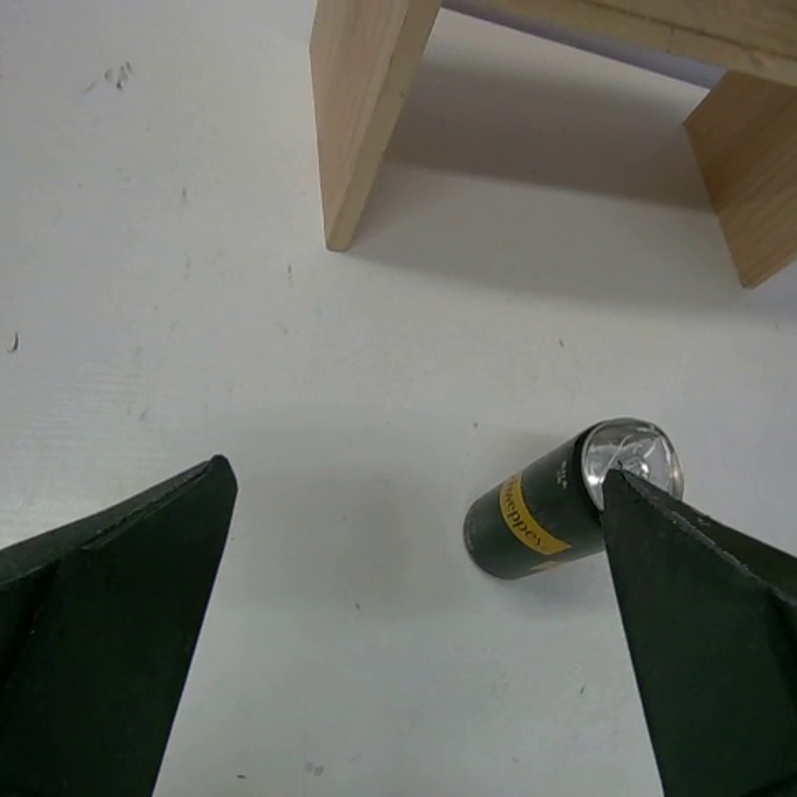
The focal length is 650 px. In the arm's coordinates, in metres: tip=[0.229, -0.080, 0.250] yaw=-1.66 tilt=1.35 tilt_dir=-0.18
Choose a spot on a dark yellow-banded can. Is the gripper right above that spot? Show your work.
Dark yellow-banded can: pixel (537, 523)
Where the gripper would land: (272, 612)
Gap right in the picture ≈ 0.111 m
Gap up in the picture ≈ 0.037 m
Picture right, in the arm's axes = (cos(yaw), sin(yaw)) = (cos(-1.66), sin(-1.66)) = (-0.089, -0.996)
Picture up, in the arm's axes = (-sin(yaw), cos(yaw)) = (0.996, -0.089)
Move = gap right · picture right + gap up · picture up = 0.111 · (-0.089, -0.996) + 0.037 · (0.996, -0.089) = (0.027, -0.114) m
Goal = tip + move = (0.229, -0.080) + (0.027, -0.114) = (0.256, -0.194) m
Length of the move = √(0.027² + (-0.114)²) = 0.117 m
Lined up (within 0.02 m)? 0.117 ≥ 0.02, so no
